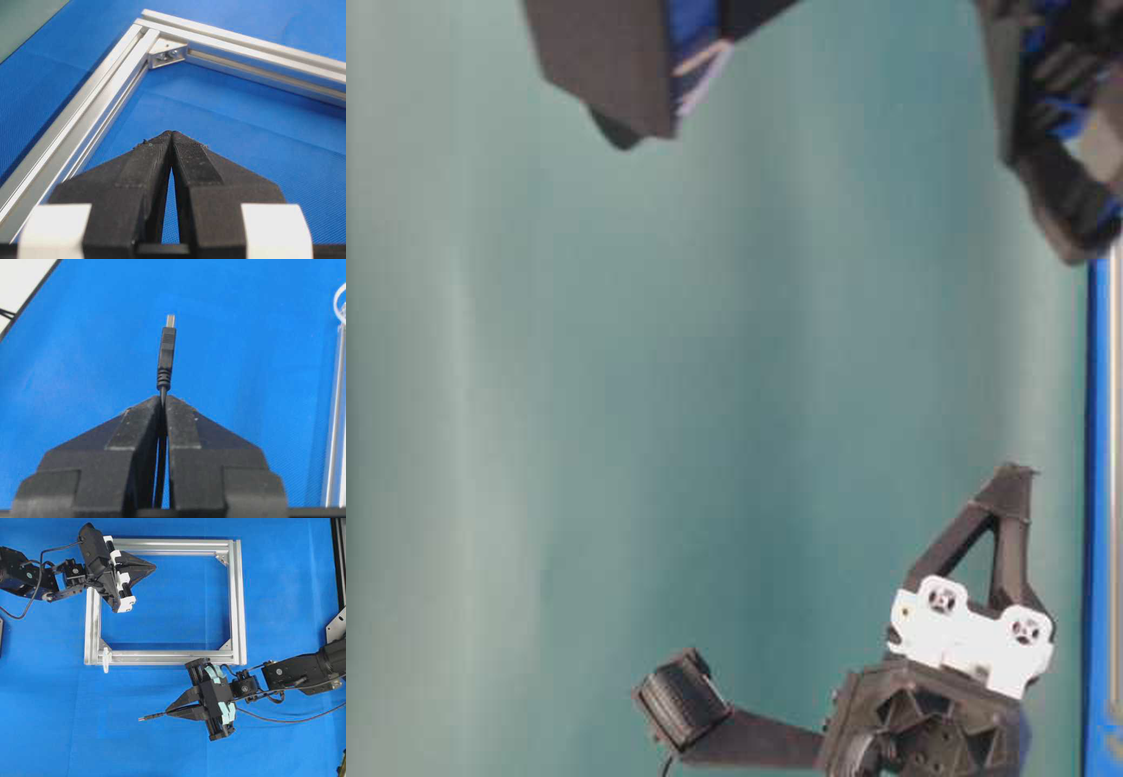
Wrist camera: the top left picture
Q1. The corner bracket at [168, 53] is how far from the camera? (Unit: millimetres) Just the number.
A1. 327

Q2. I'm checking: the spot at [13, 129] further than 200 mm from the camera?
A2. yep

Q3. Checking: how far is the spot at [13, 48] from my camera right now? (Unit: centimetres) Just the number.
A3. 34.4

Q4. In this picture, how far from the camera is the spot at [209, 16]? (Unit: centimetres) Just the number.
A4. 39.5

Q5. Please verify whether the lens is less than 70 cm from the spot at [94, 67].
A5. yep

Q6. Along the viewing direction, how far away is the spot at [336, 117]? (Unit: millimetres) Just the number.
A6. 302

